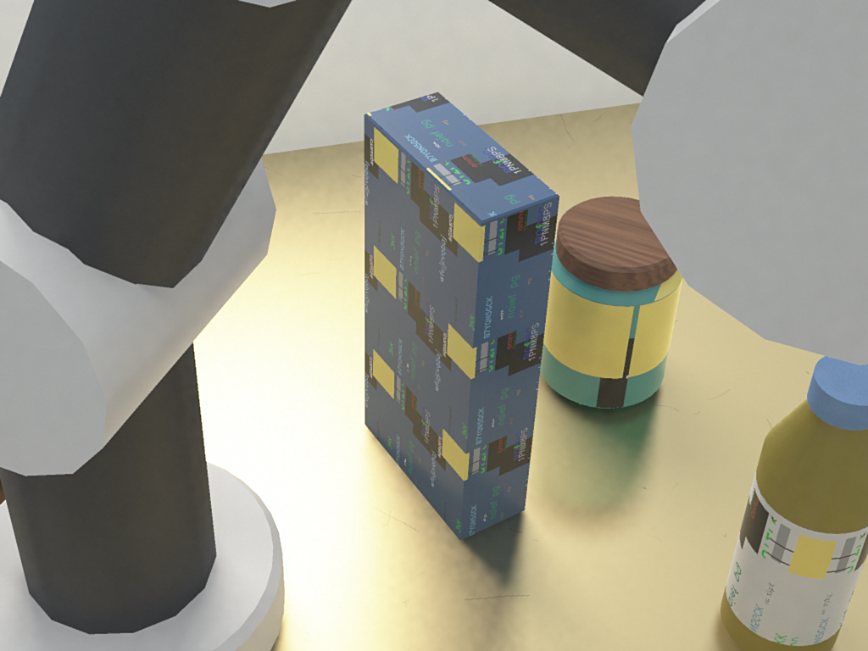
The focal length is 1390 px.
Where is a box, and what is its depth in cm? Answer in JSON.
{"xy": [453, 307], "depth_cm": 57.7}
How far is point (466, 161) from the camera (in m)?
0.563
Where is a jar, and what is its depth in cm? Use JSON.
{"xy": [609, 305], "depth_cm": 67.3}
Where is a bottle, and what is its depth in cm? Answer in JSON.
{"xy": [804, 520], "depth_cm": 54.8}
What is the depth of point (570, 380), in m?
0.713
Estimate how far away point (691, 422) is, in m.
0.720
